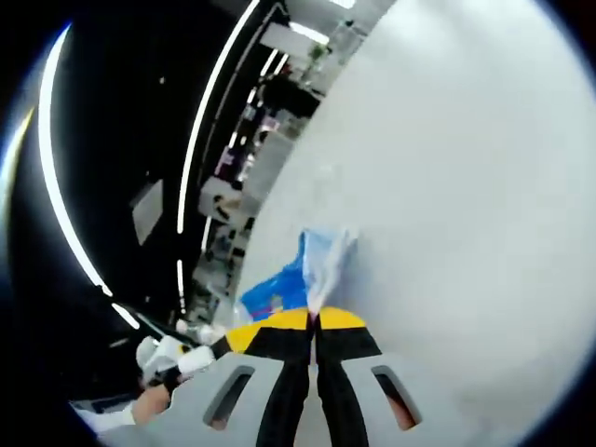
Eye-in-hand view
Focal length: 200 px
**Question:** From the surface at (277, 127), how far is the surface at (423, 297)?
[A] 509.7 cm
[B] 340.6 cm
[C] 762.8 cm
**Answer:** [B]

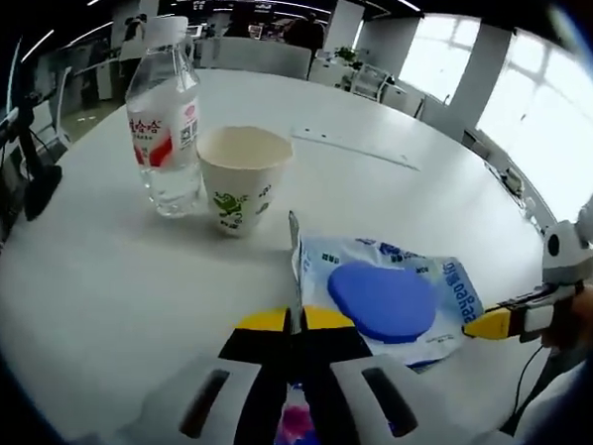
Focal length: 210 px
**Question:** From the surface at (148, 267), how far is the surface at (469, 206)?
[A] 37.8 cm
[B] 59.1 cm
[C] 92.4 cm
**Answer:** [B]

